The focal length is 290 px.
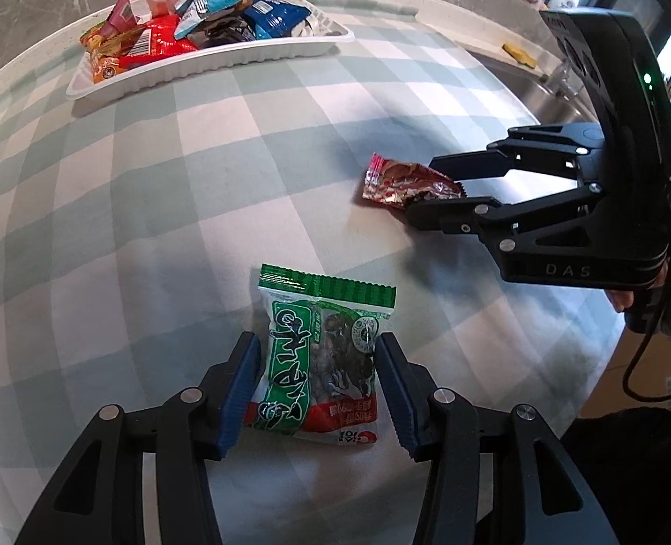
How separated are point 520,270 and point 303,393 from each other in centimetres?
10.1

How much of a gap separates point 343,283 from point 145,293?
0.099m

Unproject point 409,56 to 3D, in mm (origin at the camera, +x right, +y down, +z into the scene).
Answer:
(96, -264, 277)

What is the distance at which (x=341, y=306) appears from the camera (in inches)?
4.98

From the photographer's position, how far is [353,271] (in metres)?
0.153

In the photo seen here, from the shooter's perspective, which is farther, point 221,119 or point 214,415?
point 221,119

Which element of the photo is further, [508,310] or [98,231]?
[508,310]

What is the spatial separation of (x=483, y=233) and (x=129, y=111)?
10.34 inches

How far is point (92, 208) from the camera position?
0.428 ft

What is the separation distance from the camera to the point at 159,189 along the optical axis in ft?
0.477

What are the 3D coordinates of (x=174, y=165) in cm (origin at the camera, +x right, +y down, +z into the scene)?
(-10.0, -6.7, 15.3)

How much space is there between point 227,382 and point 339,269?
8.7 centimetres

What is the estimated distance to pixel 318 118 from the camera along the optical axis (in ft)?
0.632

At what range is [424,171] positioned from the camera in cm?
17.1

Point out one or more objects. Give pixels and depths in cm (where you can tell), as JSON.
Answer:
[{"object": "green snack packet", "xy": [320, 365], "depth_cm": 11.7}, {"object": "steel sink", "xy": [546, 92]}]

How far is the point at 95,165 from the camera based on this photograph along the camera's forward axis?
141 millimetres

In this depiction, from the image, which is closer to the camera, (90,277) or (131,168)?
(90,277)

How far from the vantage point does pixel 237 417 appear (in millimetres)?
78
